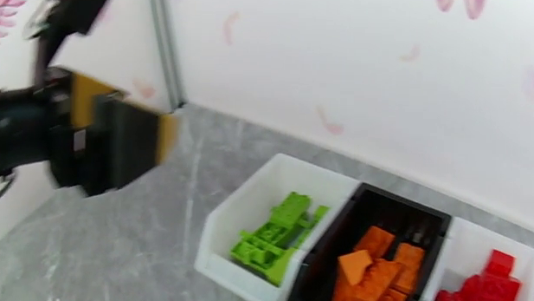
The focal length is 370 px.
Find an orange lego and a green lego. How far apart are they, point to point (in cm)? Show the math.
Orange lego: at (377, 239), depth ≈ 43.3 cm
Green lego: at (265, 251), depth ≈ 41.4 cm
Difference in the image plane ≈ 13.7 cm
Depth difference = 43.3 - 41.4 = 1.9 cm
Total distance = √(difference in the image plane² + depth difference²) = √(13.7² + 1.9²) = 13.8 cm
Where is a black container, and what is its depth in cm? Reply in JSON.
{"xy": [418, 225], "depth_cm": 40.6}
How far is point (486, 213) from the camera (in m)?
0.48
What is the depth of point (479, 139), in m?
0.47
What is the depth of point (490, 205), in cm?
50.4
